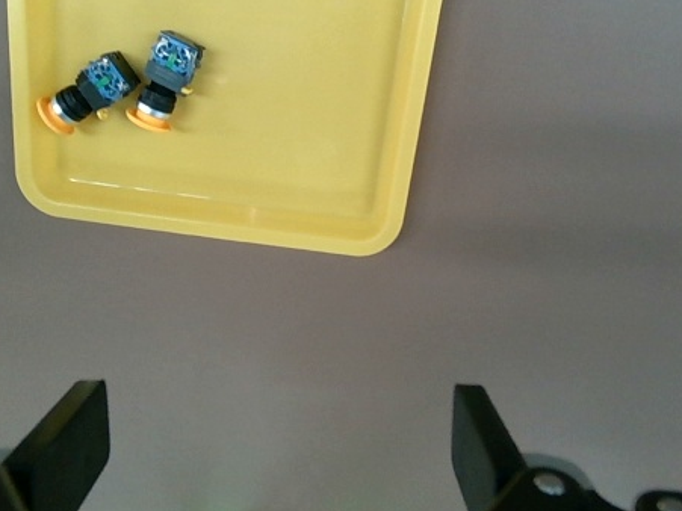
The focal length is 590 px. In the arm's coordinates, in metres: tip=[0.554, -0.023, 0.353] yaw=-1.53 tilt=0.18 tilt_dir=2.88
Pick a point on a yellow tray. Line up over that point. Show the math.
Yellow tray: at (313, 14)
Spot straight below the gripper: (331, 133)
Error right in the image ≈ -0.013 m
Error up in the image ≈ 0.100 m
Image right, in the arm's axes = (cos(yaw), sin(yaw)) = (cos(-1.53), sin(-1.53)) = (0.041, -0.999)
Image up, in the arm's axes = (-sin(yaw), cos(yaw)) = (0.999, 0.041)
Move = error right * image right + error up * image up = -0.013 * (0.041, -0.999) + 0.100 * (0.999, 0.041) = (0.099, 0.017) m
New position = tip + move = (0.554, -0.023) + (0.099, 0.017) = (0.653, -0.006) m
Distance to move = sqrt(0.099^2 + 0.017^2) = 0.100 m
Lined up to begin with (within 0.02 m)? 0.100 >= 0.02, so no
